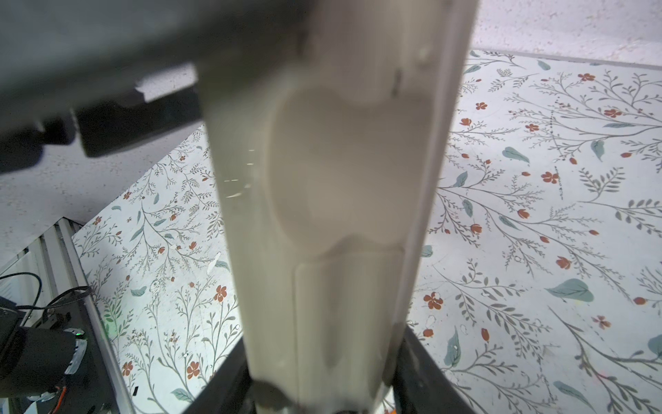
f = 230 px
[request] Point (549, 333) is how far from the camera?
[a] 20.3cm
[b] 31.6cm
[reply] a
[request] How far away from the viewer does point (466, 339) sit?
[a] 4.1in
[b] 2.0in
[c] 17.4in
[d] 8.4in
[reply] d
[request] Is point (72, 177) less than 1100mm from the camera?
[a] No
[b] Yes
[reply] b
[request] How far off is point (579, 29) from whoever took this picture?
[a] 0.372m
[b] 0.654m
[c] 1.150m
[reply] a
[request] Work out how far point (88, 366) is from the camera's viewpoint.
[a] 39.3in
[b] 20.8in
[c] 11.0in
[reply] c
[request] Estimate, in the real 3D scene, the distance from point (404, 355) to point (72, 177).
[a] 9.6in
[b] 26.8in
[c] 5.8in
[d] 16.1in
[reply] b
